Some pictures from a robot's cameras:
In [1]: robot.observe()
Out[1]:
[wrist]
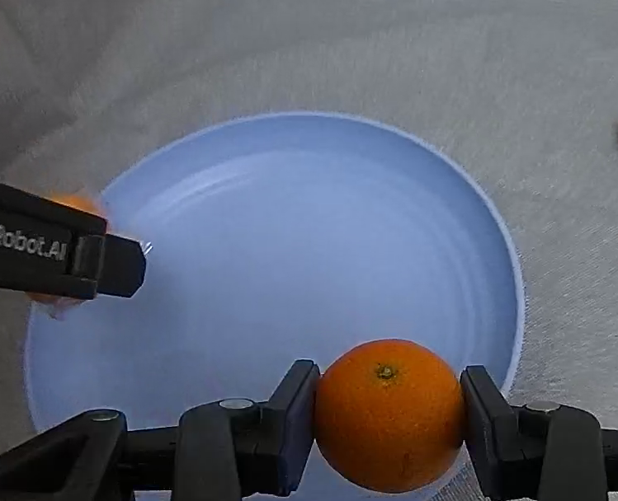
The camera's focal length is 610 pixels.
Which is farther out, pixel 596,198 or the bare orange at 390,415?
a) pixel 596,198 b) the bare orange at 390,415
a) pixel 596,198
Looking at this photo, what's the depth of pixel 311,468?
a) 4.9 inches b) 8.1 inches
b) 8.1 inches
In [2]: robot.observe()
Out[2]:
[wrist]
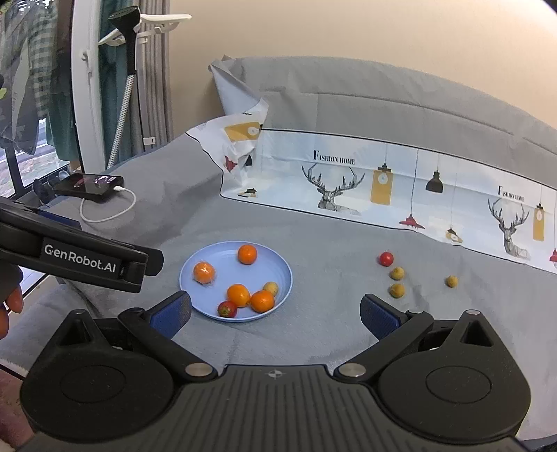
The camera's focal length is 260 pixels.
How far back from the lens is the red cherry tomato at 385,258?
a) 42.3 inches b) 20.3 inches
b) 20.3 inches
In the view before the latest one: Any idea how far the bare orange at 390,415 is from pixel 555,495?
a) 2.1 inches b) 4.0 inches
a) 2.1 inches
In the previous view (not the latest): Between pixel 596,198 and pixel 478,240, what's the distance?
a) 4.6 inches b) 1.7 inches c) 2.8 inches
c) 2.8 inches
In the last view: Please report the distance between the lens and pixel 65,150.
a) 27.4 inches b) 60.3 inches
b) 60.3 inches
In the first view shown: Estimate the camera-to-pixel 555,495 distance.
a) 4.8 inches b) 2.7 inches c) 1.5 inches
b) 2.7 inches
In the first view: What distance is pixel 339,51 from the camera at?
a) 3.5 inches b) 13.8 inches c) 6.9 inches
b) 13.8 inches
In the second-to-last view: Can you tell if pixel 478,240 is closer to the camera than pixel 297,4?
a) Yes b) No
a) Yes
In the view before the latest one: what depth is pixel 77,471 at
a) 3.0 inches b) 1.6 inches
a) 3.0 inches
